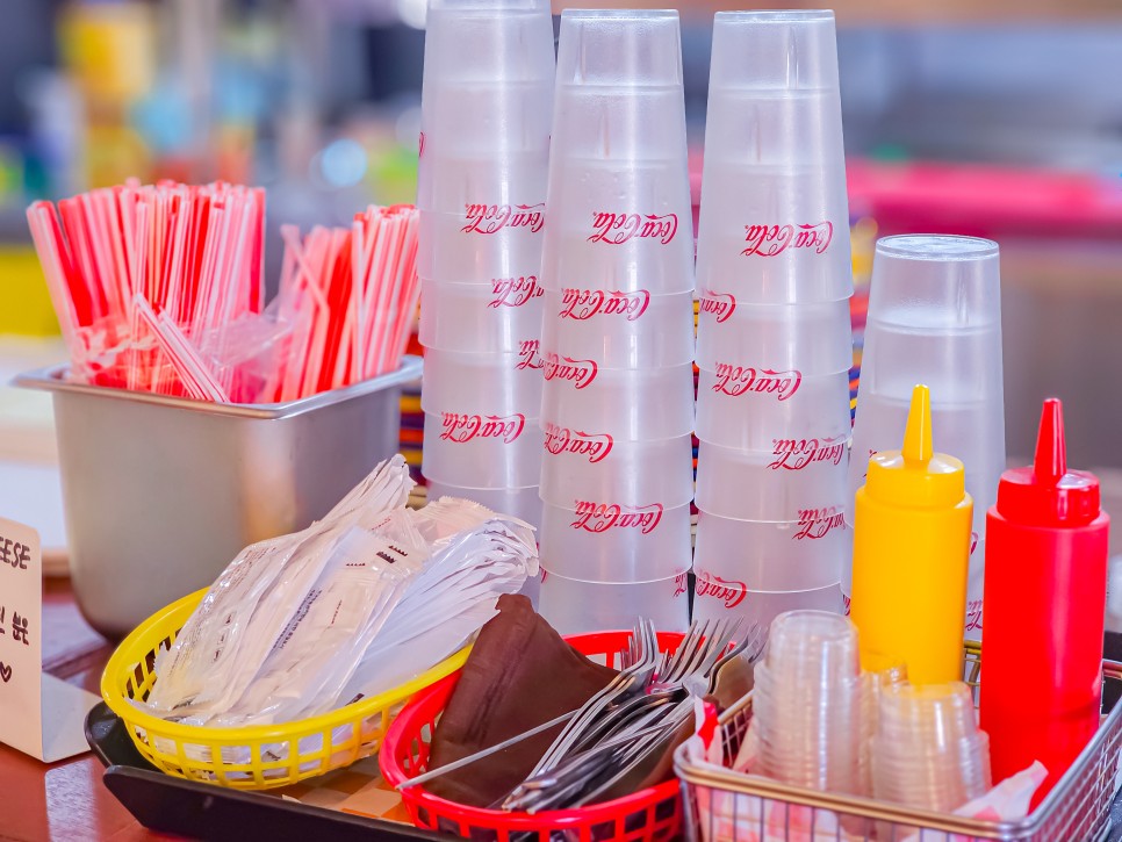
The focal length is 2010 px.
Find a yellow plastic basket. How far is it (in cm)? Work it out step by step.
Location: (247, 742)
Edges: (101, 693), (380, 739)
Apparent size = sqrt((380 - 101)^2 + (739 - 693)^2) = 283 px
Physical size: about 14.5 cm
Distance = focal length * physical size / apparent size = 2010 * 14.5 / 283 = 103.0 cm
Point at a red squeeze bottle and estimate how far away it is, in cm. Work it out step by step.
Location: (1043, 611)
Edges: (1033, 803), (1054, 398)
Apparent size = sqrt((1054 - 1033)^2 + (803 - 398)^2) = 406 px
Physical size: about 19.3 cm
Distance = focal length * physical size / apparent size = 2010 * 19.3 / 406 = 95.5 cm
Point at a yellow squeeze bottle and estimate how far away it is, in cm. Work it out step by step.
Location: (913, 553)
Edges: (913, 390), (913, 683)
Apparent size = 683 - 390 = 293 px
Physical size: about 14.2 cm
Distance = focal length * physical size / apparent size = 2010 * 14.2 / 293 = 97.4 cm
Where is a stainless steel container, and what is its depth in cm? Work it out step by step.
Location: (200, 482)
Edges: (67, 524), (419, 374)
Apparent size = sqrt((419 - 67)^2 + (524 - 374)^2) = 383 px
Physical size: about 23.4 cm
Distance = focal length * physical size / apparent size = 2010 * 23.4 / 383 = 122.8 cm
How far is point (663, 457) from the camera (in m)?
1.15
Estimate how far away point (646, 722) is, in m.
1.01
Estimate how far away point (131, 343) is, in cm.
124.0
